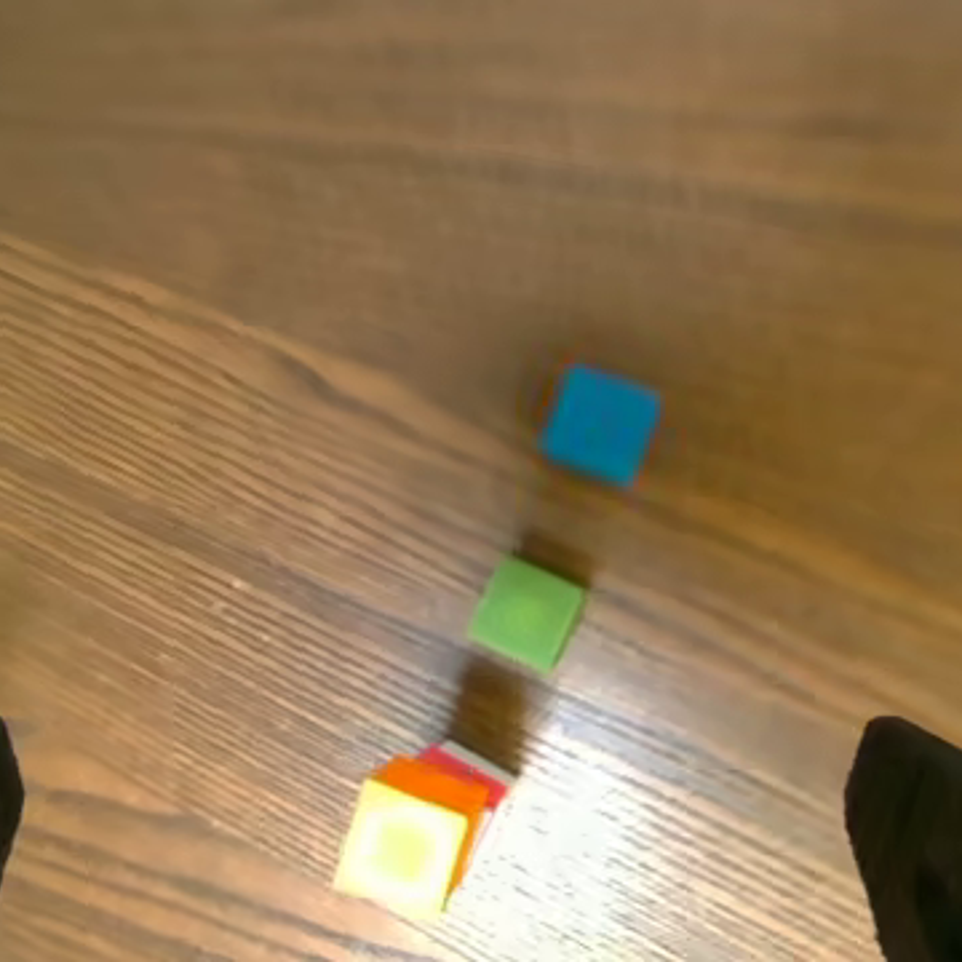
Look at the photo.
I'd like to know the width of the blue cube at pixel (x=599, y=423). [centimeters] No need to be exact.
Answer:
roughly 3 centimeters
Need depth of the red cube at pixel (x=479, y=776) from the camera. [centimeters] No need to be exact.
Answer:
roughly 24 centimeters
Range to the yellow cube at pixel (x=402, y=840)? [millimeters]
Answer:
roughly 206 millimeters
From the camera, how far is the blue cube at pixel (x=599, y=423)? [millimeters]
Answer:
roughly 255 millimeters
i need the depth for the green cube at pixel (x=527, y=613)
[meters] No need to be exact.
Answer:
roughly 0.25 meters
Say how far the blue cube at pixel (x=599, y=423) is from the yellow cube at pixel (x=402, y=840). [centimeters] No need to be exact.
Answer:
roughly 13 centimeters
